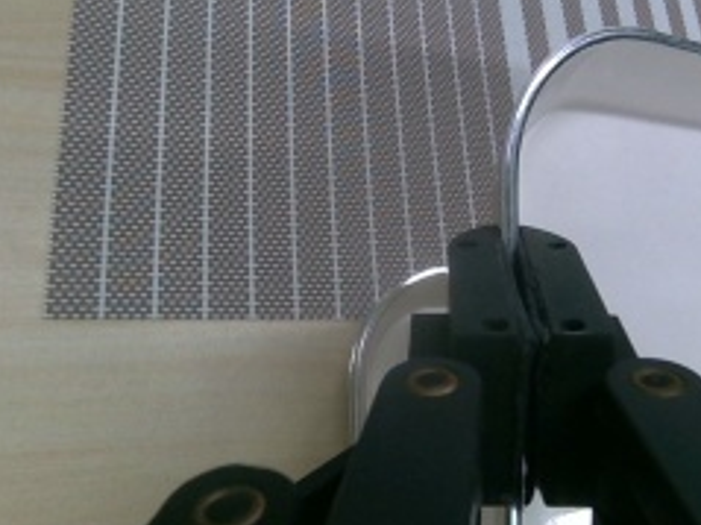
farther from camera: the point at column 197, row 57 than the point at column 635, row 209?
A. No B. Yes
B
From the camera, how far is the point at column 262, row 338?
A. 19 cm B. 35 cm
A
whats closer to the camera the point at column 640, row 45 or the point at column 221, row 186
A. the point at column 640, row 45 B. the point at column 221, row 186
A
